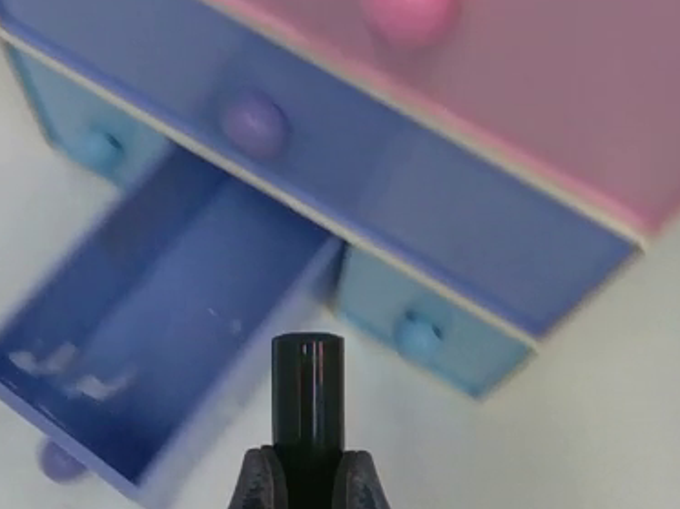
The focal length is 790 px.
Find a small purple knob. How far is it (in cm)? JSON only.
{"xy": [254, 121], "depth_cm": 23.7}
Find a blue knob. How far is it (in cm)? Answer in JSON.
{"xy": [420, 338], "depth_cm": 30.7}
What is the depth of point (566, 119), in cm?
17.5
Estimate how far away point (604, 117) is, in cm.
16.8
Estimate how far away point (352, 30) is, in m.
0.187
